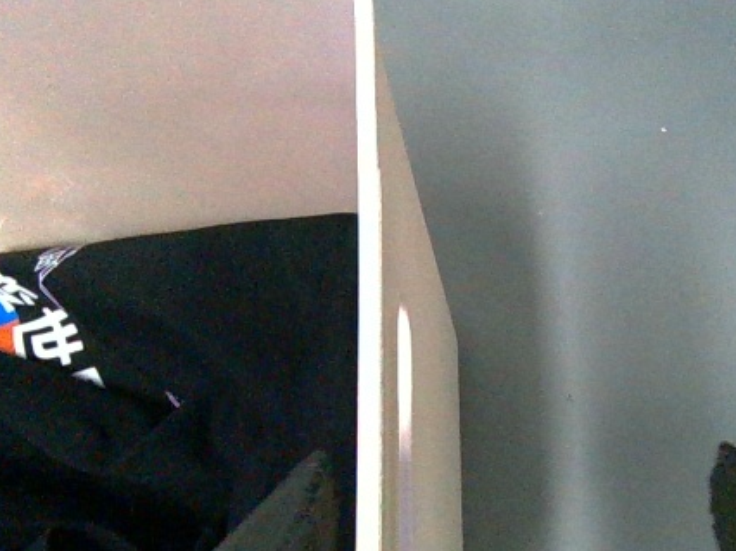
Question: Does the TCP fall short of the T-shirt at (x=107, y=398) after 3.9 inches along its heading? Return a boolean.
Answer: true

Question: The T-shirt at (x=107, y=398) left of the gripper? Return a boolean.
Answer: true

